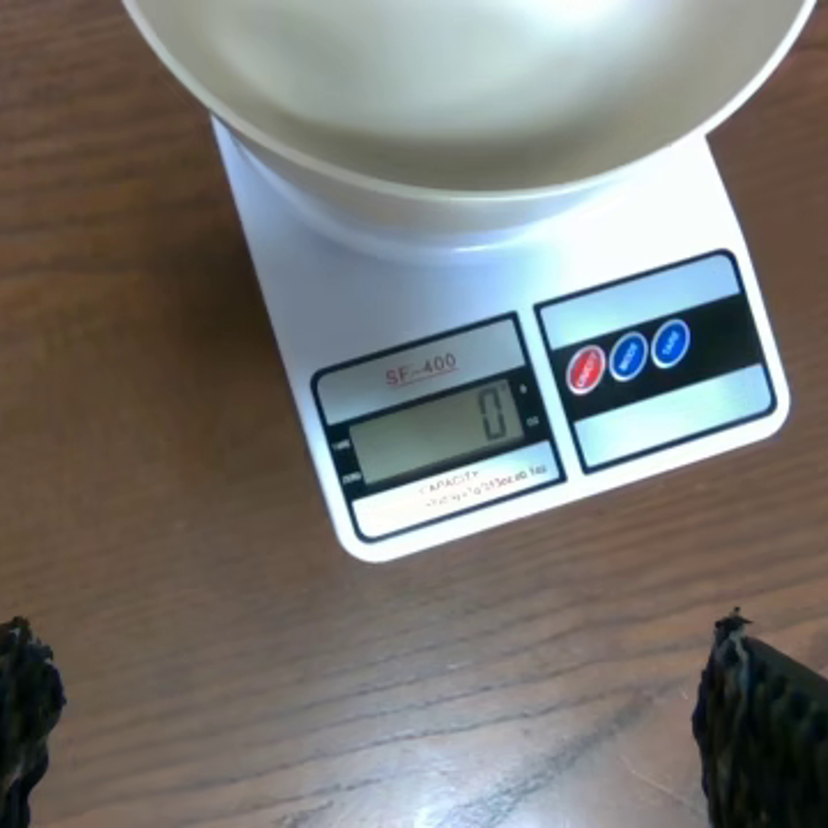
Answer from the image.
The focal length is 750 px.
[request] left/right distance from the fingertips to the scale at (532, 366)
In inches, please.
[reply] Right 1.8in.
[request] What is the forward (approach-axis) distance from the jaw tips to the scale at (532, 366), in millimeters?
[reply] About 145mm.
